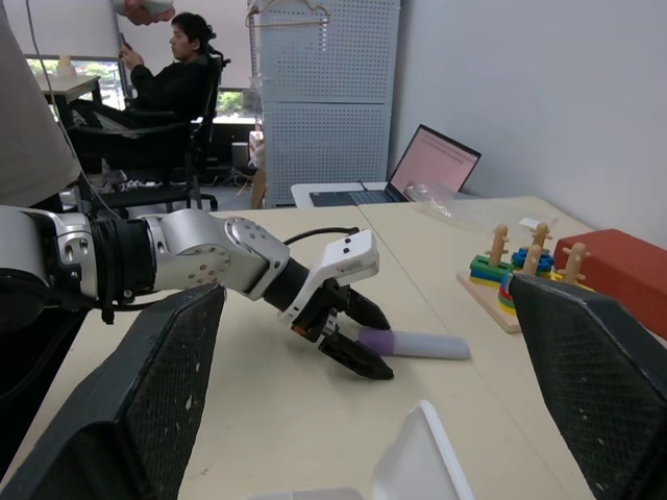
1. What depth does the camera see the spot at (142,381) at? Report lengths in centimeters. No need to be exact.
6 cm.
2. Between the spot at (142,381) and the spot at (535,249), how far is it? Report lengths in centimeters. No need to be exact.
48 cm.
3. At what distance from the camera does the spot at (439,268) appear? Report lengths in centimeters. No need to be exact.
59 cm.
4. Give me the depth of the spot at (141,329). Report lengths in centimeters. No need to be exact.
7 cm.
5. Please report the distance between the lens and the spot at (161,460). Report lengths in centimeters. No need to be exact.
7 cm.
